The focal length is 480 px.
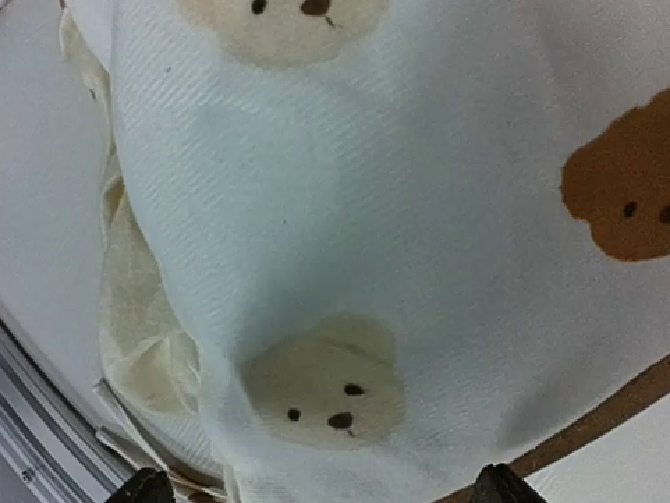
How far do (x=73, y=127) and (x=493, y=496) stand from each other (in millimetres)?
331

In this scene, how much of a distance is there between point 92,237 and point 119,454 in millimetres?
147

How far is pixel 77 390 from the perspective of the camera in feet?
0.96

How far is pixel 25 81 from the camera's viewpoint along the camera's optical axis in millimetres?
311

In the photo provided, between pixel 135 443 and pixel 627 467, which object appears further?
pixel 135 443

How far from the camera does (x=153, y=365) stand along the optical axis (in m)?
0.14

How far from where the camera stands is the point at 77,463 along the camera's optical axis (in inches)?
11.06

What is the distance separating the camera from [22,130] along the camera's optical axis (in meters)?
0.31

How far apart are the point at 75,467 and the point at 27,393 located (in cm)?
6.7

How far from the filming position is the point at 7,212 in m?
0.31

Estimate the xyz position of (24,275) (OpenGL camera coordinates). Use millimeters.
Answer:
(-231, -18, -305)

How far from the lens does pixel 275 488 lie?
0.13 m

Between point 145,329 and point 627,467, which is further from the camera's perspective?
point 627,467

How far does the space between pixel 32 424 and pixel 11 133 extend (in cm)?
22.6

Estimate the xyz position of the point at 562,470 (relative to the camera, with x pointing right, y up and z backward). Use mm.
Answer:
(120, -115, -215)

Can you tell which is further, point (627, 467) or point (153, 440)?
point (153, 440)

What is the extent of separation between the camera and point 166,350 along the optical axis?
5.55 inches
